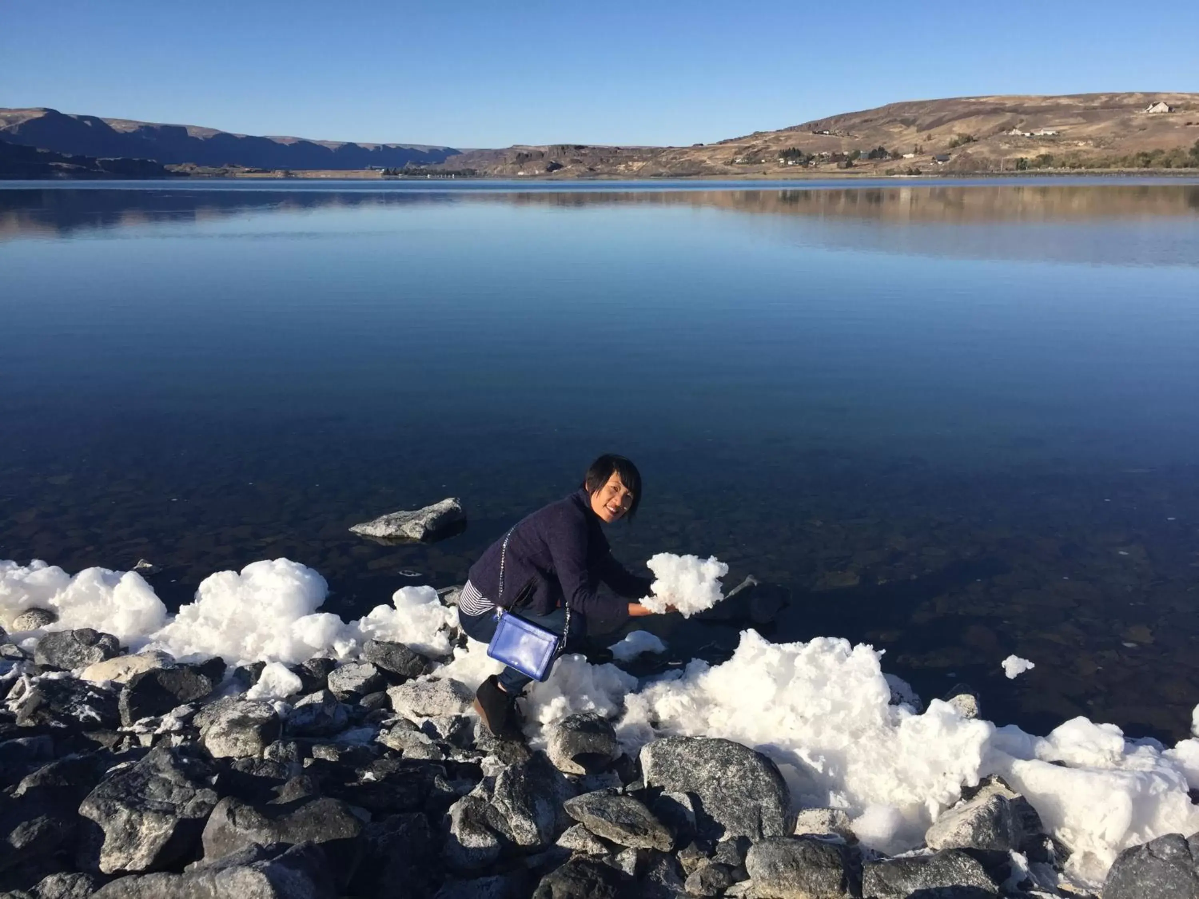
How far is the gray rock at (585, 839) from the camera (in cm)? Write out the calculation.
Edge pixels: (566, 829), (603, 857)
Actual size: about 25.0 cm
Apparent size = sqrt((603 - 566)^2 + (857 - 829)^2) = 46 px
Focal length: about 900 px
Depth = focal length * actual size / apparent size = 900 * 25.0 / 46 = 489.1 cm
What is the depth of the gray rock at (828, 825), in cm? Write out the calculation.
Edge pixels: (794, 829), (856, 837)
Actual size: about 35.4 cm
Apparent size = sqrt((856 - 794)^2 + (837 - 829)^2) = 63 px
Depth = focal length * actual size / apparent size = 900 * 35.4 / 63 = 505.7 cm
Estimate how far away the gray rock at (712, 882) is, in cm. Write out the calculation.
Edge pixels: (685, 880), (735, 880)
Actual size: about 25.6 cm
Apparent size = 735 - 685 = 50 px
Depth = focal length * actual size / apparent size = 900 * 25.6 / 50 = 460.8 cm
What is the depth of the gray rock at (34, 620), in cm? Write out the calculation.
Edge pixels: (11, 629), (56, 614)
Actual size: about 40.8 cm
Apparent size = sqrt((56 - 11)^2 + (629 - 614)^2) = 47 px
Depth = focal length * actual size / apparent size = 900 * 40.8 / 47 = 781.3 cm
